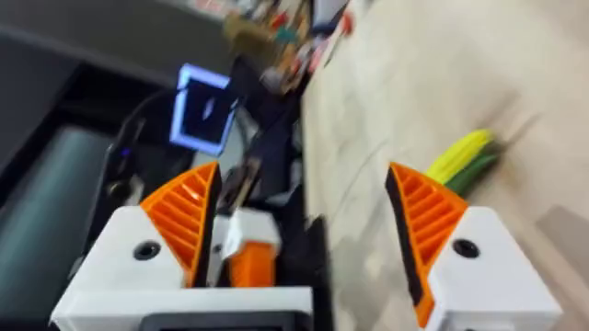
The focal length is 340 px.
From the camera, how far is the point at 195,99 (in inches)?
75.82

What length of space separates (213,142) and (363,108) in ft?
5.740

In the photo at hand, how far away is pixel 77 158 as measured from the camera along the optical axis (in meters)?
3.142

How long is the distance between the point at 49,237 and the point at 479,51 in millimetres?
3614

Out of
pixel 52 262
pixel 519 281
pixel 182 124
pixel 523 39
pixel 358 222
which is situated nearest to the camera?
pixel 519 281

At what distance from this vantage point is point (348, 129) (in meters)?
0.566

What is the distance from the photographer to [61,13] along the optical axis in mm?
2940

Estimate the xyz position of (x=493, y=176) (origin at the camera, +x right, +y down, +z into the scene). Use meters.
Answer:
(0.154, 0.013, 0.266)

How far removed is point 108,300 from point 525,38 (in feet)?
1.064

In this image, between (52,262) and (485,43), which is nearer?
(485,43)

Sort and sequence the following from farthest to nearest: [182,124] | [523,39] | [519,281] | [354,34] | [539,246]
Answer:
[182,124]
[354,34]
[523,39]
[539,246]
[519,281]

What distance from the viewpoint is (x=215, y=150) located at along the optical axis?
2194mm

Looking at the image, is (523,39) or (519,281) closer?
(519,281)

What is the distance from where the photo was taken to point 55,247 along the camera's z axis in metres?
2.927

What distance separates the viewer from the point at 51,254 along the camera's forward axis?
2.896 metres

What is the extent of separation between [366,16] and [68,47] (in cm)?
334.7

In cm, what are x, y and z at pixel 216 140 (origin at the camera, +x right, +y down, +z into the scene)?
(-51.9, -13.0, 213.7)

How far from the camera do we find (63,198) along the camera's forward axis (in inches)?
121.07

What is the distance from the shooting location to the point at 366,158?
47.8 cm

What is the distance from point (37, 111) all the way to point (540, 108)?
11.251ft

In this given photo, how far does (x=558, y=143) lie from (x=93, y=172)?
363.2cm

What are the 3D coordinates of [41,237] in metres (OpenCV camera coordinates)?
(-2.233, 0.672, 2.924)

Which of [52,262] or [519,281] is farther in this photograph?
[52,262]
